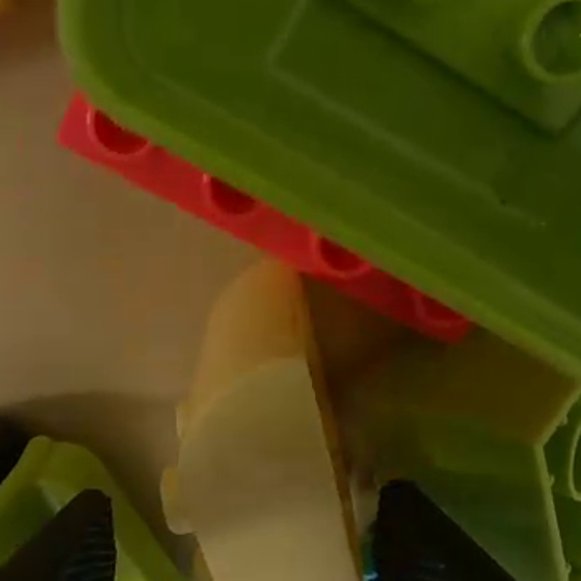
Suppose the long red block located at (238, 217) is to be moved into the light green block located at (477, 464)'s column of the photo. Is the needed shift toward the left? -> no
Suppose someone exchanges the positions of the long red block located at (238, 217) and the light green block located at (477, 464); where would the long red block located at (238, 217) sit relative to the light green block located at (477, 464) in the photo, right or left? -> right
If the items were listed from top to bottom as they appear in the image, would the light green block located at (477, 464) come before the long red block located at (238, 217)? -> no
